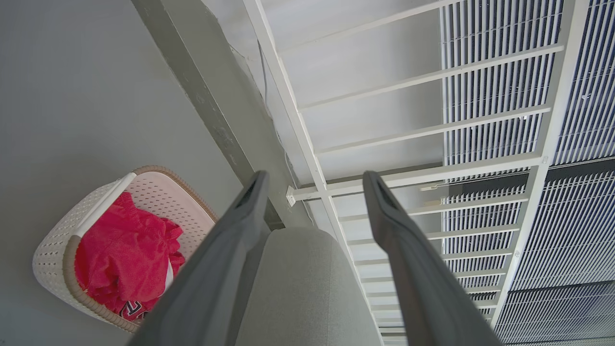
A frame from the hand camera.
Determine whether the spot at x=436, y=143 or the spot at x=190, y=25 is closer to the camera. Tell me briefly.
Closer: the spot at x=190, y=25
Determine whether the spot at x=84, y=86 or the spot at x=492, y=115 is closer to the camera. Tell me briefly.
Closer: the spot at x=84, y=86
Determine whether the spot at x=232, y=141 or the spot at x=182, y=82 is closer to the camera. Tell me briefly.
Closer: the spot at x=182, y=82
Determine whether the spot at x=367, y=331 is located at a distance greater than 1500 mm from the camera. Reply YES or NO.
NO
